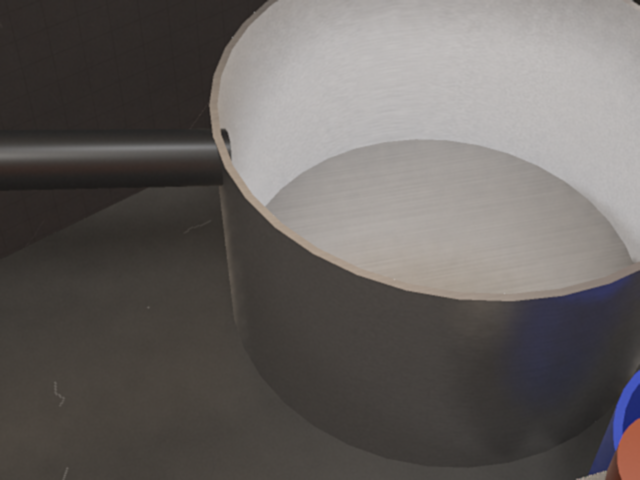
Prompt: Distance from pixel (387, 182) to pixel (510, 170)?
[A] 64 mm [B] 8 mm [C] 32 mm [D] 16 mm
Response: A

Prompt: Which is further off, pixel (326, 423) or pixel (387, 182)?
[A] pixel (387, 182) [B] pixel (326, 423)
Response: A

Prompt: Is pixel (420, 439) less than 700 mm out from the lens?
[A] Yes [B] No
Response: A

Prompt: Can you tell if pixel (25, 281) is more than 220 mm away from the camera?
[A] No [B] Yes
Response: B

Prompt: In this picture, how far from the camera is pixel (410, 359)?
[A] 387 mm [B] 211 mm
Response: A

